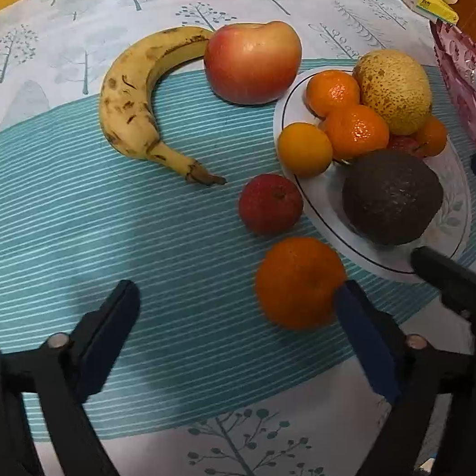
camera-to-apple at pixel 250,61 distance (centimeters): 14.8
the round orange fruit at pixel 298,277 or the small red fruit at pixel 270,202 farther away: small red fruit
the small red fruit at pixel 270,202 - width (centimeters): 3.3
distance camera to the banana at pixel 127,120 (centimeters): 14.6
